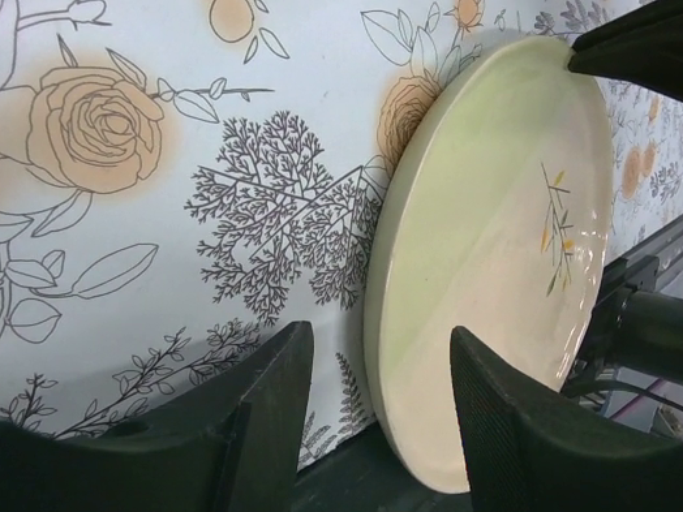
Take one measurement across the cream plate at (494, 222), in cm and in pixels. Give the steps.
Actual span: about 19.5 cm
Edge pixels: (436, 488), (536, 38)
Apparent span = sqrt((536 - 436)^2 + (488 - 38)^2) = 461 px
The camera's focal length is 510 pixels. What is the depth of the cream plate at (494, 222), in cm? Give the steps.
Distance from the camera = focal length * actual span / apparent span = 510 * 19.5 / 461 = 21.6 cm
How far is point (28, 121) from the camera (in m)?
0.10
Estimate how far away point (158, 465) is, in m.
0.05
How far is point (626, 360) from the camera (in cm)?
38.6
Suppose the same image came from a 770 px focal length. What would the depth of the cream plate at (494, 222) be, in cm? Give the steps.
Distance from the camera = focal length * actual span / apparent span = 770 * 19.5 / 461 = 32.6 cm
